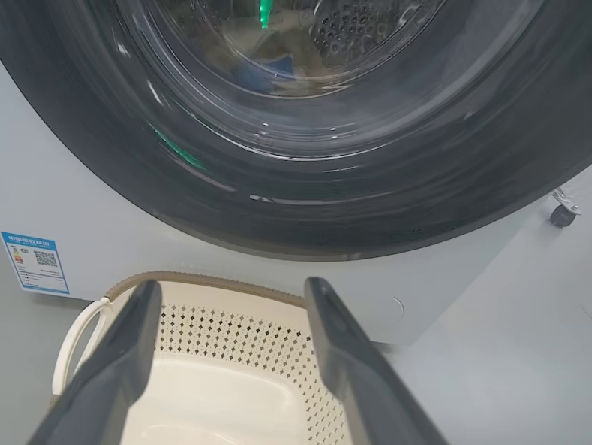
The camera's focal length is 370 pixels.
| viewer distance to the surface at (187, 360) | 447 mm |
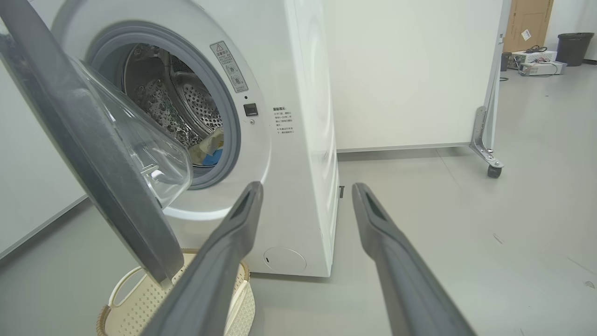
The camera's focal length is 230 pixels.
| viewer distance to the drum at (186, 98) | 784 mm |
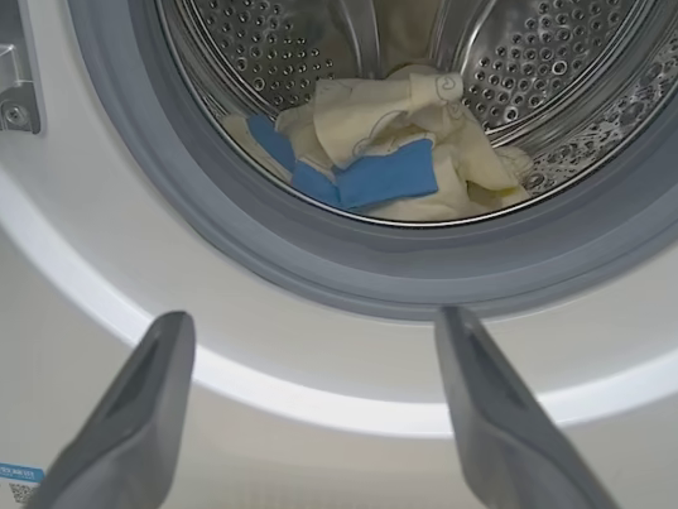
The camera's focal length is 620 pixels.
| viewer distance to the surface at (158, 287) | 340 mm |
